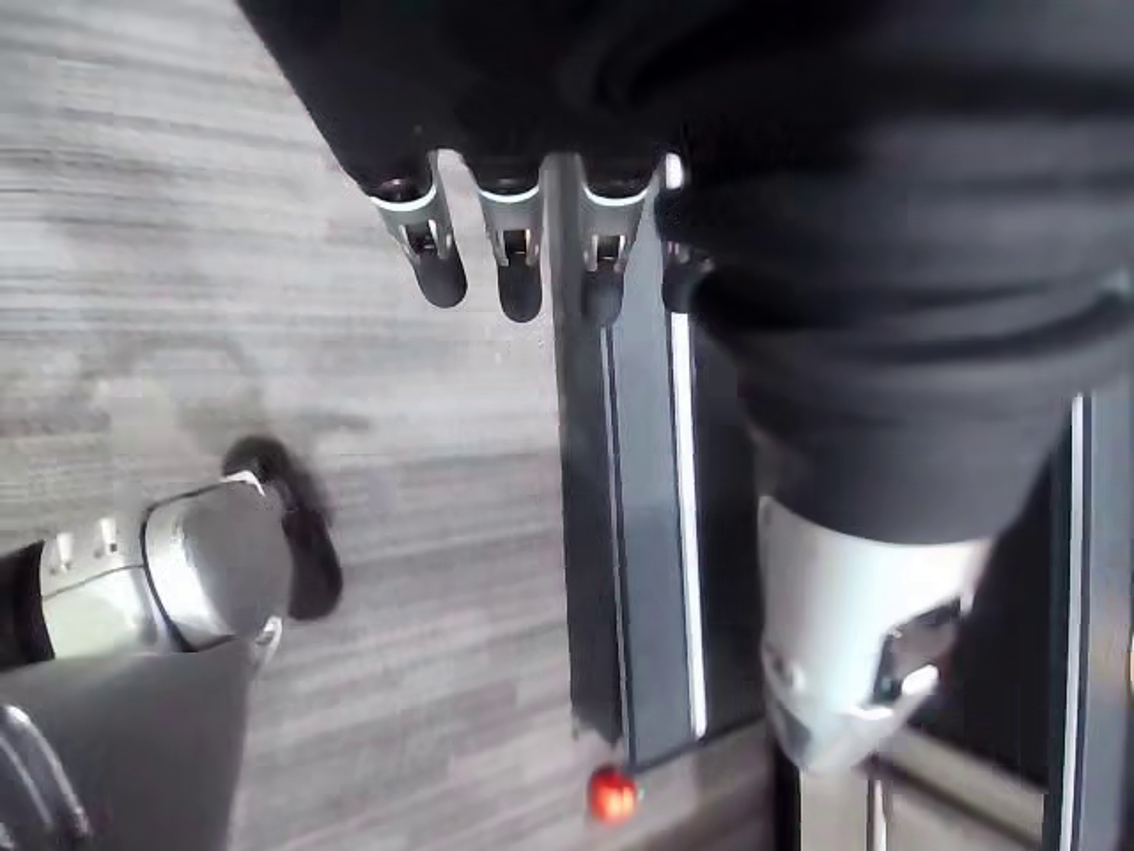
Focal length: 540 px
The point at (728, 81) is 0.60 meters above the work surface.
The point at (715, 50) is 0.60 meters above the work surface.
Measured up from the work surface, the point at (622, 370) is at 0.14 meters.
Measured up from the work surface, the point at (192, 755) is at 0.38 meters.
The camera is 0.64 meters above the work surface.
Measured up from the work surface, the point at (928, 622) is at 0.59 meters.
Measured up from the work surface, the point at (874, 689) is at 0.58 meters.
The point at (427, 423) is 0.00 meters above the work surface.
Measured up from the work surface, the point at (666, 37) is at 0.60 meters.
